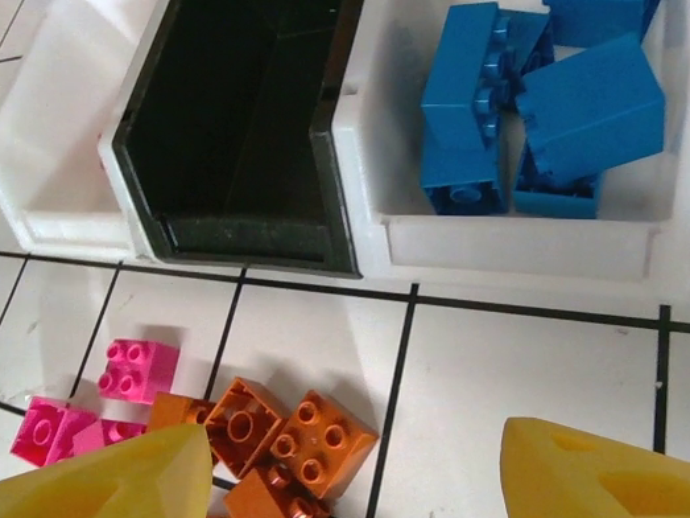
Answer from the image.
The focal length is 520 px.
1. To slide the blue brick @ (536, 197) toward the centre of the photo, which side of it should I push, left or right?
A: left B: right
B
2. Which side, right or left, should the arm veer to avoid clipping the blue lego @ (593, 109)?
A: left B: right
A
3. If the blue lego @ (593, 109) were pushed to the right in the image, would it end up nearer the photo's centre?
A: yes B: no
B
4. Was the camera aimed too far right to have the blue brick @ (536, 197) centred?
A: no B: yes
A
